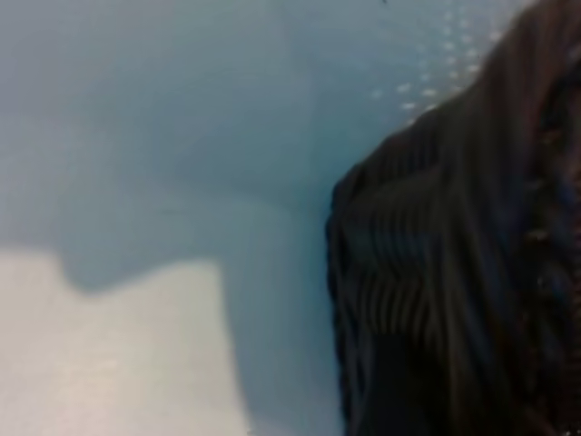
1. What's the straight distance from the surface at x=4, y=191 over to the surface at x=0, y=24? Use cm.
Roughly 4.6 cm
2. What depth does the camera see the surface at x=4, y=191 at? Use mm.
Roughly 135 mm
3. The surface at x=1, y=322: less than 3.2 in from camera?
No
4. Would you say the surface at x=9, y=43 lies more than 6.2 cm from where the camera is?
Yes
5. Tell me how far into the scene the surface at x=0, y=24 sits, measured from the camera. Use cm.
Roughly 12.9 cm
